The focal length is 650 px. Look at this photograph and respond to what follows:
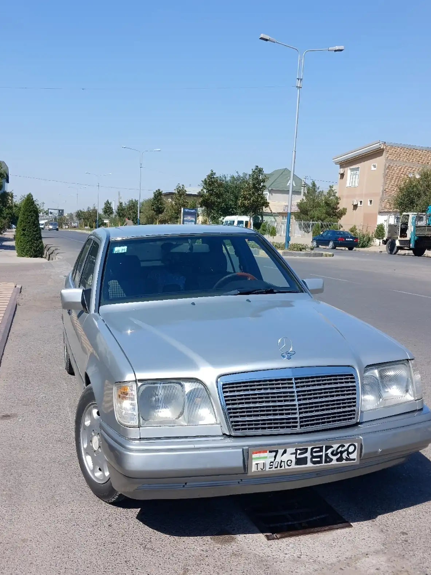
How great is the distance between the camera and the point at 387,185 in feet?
193

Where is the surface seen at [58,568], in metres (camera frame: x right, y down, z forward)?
(-0.77, 1.37, 3.08)

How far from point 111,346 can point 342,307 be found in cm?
961

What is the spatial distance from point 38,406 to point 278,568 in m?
3.32

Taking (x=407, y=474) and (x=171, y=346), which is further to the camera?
(x=407, y=474)

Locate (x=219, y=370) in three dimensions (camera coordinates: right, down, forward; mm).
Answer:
(19, 413, 3213)

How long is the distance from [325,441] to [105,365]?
125 centimetres

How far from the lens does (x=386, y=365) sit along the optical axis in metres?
3.61

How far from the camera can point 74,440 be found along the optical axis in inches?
187

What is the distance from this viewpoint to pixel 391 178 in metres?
58.8

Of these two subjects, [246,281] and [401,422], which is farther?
[246,281]

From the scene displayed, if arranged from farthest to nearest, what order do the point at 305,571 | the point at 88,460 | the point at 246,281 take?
the point at 246,281 → the point at 88,460 → the point at 305,571

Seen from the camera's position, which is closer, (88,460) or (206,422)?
(206,422)

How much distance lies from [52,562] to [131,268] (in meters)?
2.22

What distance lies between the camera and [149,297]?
14.8 feet

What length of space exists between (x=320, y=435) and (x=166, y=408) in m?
0.79

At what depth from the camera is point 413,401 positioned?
3.67 m

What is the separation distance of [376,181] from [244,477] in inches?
2338

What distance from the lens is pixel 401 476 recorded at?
14.0 feet

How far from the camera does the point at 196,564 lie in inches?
124

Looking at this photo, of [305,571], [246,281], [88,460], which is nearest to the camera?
[305,571]

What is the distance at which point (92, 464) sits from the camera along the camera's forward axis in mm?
3867

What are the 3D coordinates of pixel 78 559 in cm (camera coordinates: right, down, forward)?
(-69, 136, 317)
